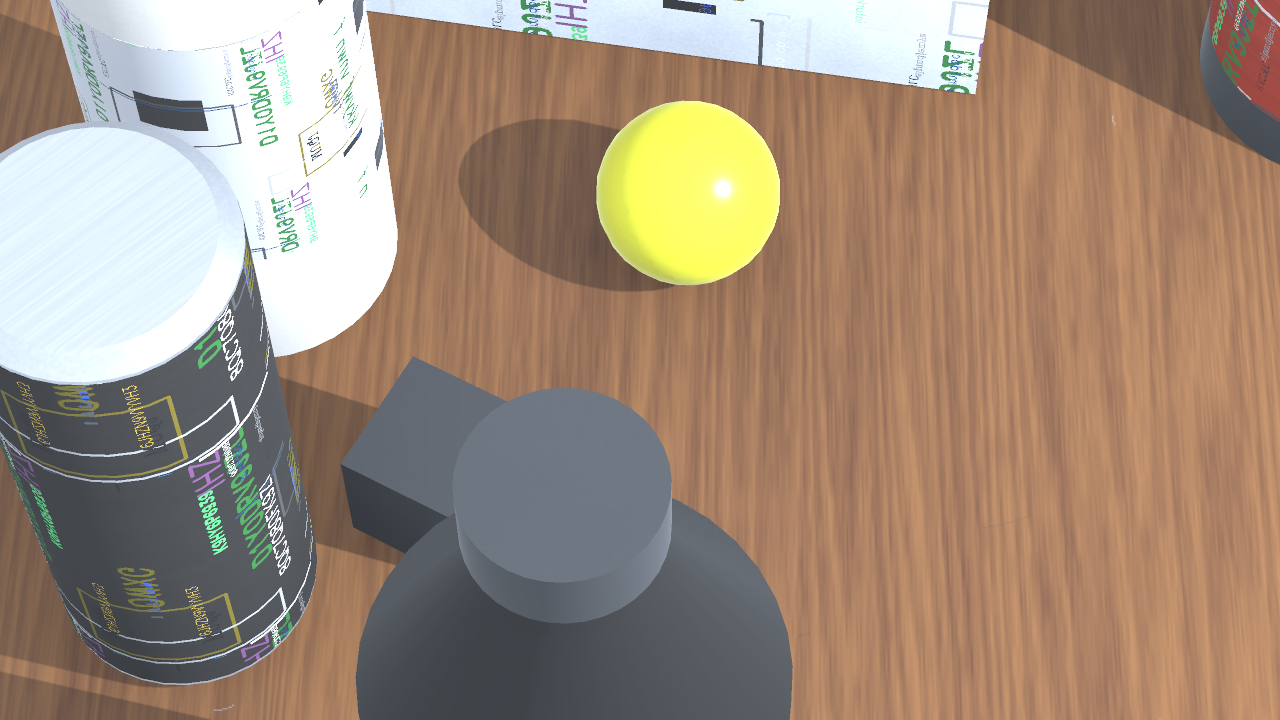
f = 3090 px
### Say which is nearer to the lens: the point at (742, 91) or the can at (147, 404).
The can at (147, 404) is closer.

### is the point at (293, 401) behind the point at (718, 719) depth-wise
Yes.

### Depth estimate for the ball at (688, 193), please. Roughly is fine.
About 648 mm.

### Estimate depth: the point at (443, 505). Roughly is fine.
The point at (443, 505) sits about 621 mm away.

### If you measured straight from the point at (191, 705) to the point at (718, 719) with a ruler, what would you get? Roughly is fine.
The distance is about 204 mm.

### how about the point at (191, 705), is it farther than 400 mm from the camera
Yes.

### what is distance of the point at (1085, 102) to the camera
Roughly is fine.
Looks like 703 mm.

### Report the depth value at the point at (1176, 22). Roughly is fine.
It's 714 mm away.

